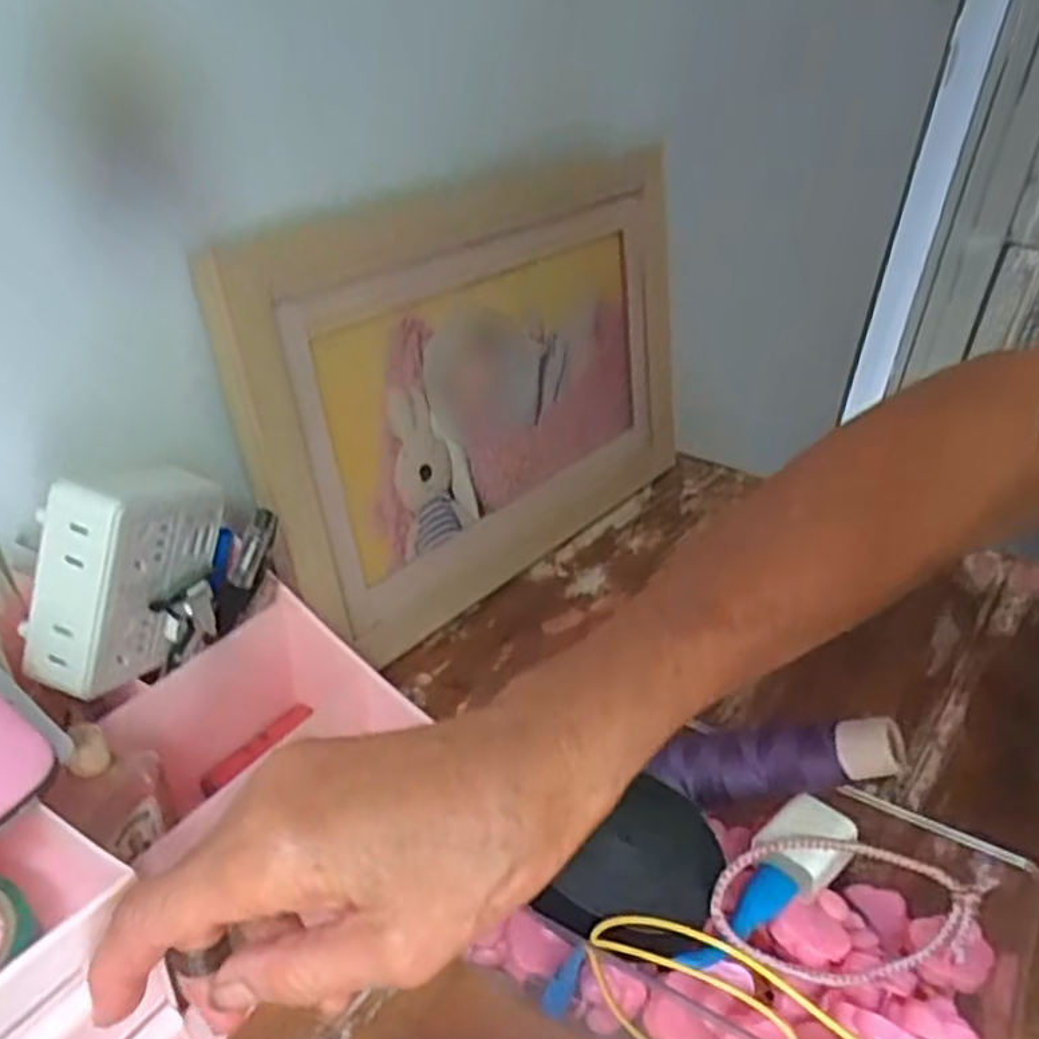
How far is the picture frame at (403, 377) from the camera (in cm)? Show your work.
Edge pixels: (239, 453), (671, 333)
Actual size ≈ 27.8 cm
Size in the image = √((671 - 239)² + (453 - 333)²) = 448 px
Focal length ≈ 890 px
Depth = focal length · actual size / size in the image = 890 · 27.8 / 448 = 55.2 cm
